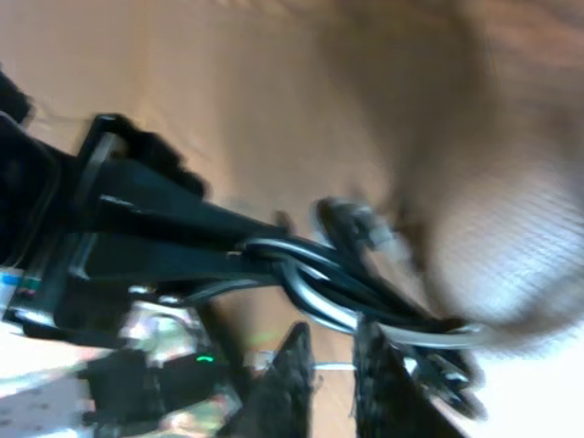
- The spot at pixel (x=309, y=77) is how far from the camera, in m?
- Roughly 0.300 meters.
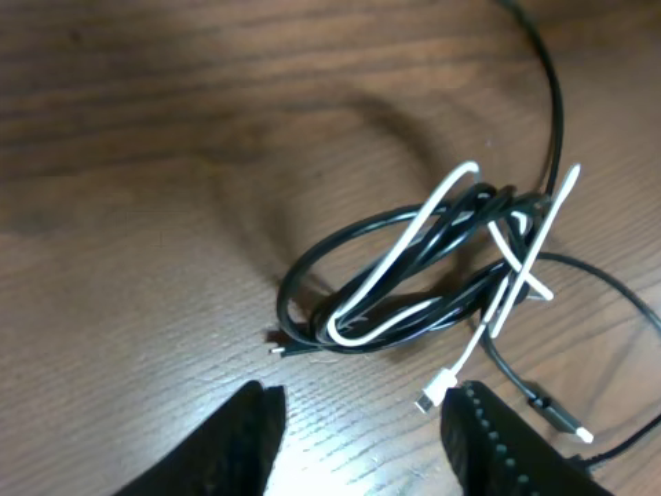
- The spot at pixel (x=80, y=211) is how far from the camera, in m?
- Roughly 0.194 meters.
